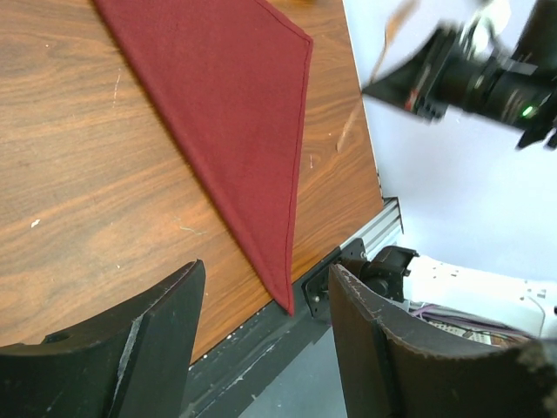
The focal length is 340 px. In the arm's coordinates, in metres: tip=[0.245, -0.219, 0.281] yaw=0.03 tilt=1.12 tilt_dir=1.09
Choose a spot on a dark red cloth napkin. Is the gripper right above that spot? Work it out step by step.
Dark red cloth napkin: at (221, 65)
Going straight down, the gripper lands at: (80, 246)
Offset right in the image ~ 0.162 m
Offset up in the image ~ 0.243 m
Image right, in the arm's axes = (cos(yaw), sin(yaw)) = (cos(0.03), sin(0.03)) = (1.000, 0.030)
Image up, in the arm's axes = (-sin(yaw), cos(yaw)) = (-0.030, 1.000)
Move = offset right * image right + offset up * image up = 0.162 * (1.000, 0.030) + 0.243 * (-0.030, 1.000) = (0.155, 0.248) m
Target = tip + move = (0.245, -0.219) + (0.155, 0.248) = (0.400, 0.029) m
Distance to move = sqrt(0.155**2 + 0.248**2) = 0.292 m
Lined up (within 0.02 m)? 0.292 >= 0.02, so no
